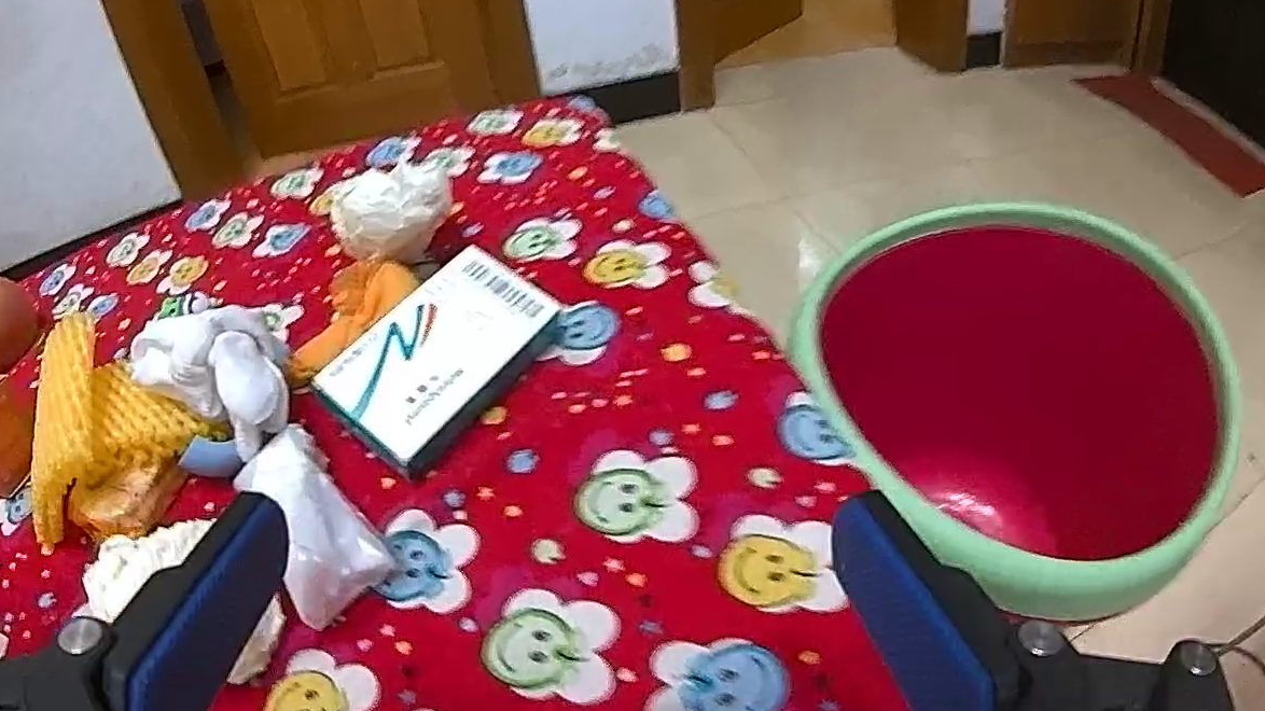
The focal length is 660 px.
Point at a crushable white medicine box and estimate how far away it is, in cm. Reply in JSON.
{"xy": [474, 325], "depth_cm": 25.0}
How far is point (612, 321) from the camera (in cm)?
27.6
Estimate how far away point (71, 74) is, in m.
1.242
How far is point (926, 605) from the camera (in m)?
0.072
